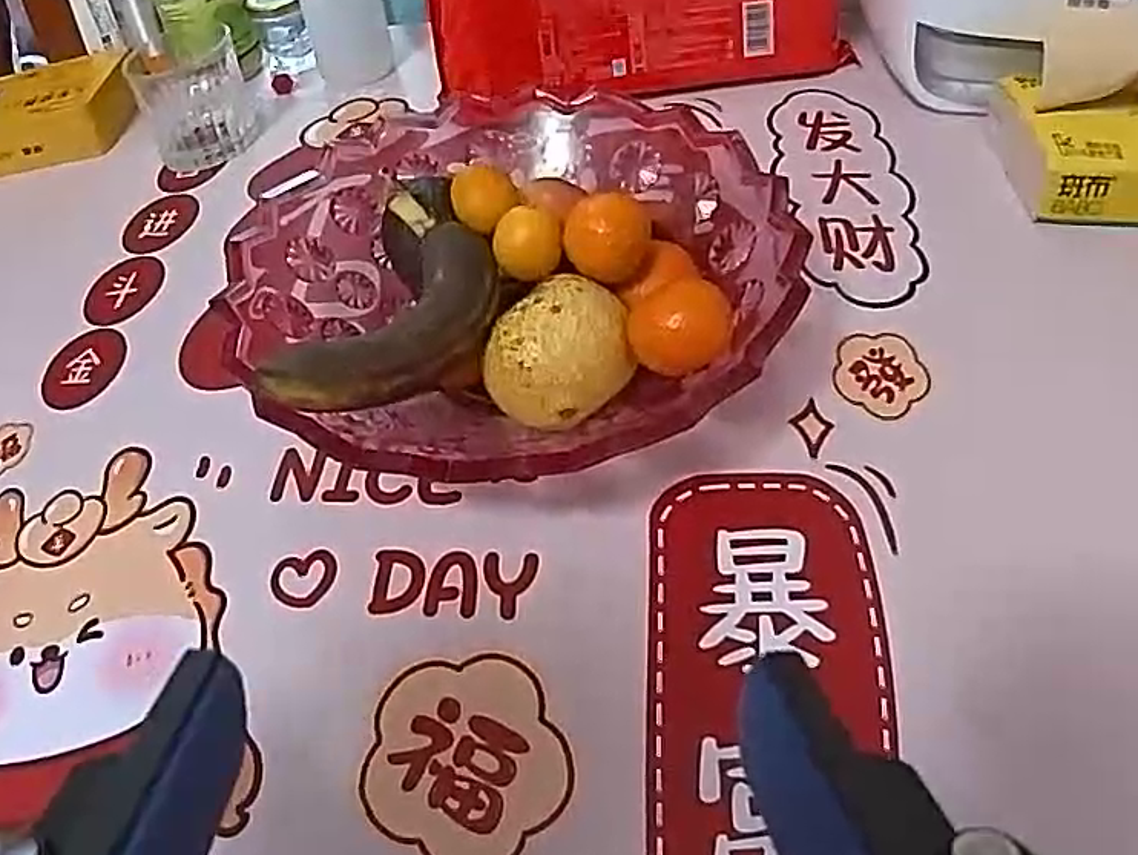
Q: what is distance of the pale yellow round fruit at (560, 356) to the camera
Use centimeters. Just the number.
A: 38.7
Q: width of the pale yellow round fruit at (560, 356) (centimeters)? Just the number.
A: 6.8
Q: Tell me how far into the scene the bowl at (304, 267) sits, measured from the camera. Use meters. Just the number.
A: 0.473
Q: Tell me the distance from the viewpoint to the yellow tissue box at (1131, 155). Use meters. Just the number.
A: 0.443
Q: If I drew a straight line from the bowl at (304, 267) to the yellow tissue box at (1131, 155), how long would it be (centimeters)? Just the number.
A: 48.0
